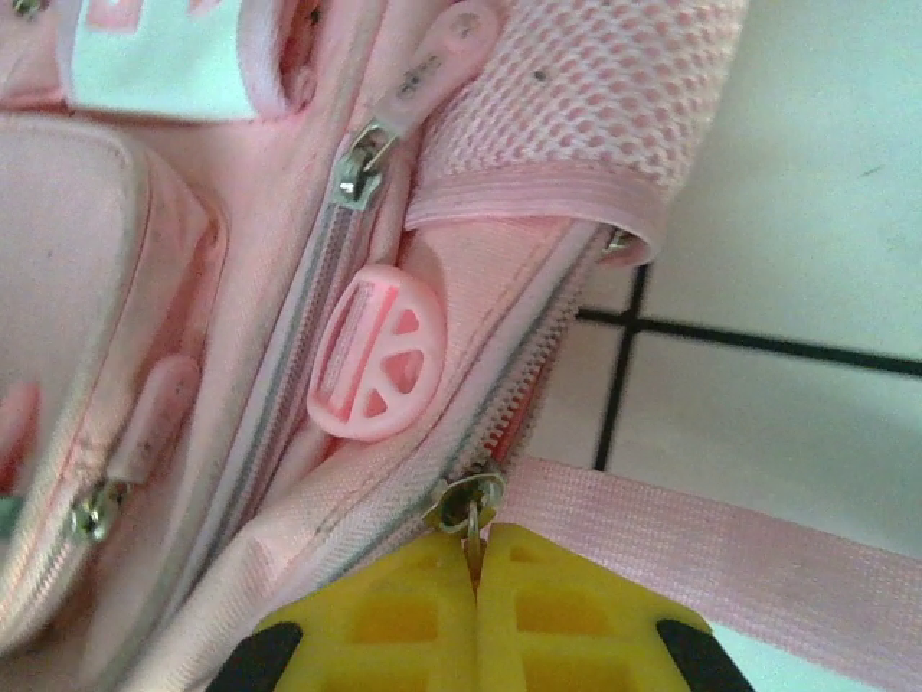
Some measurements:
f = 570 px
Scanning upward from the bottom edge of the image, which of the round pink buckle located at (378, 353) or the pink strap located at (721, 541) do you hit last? The round pink buckle
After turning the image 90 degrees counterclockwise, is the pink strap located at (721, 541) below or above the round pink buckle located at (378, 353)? Above
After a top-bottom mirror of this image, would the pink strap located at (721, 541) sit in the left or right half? Right
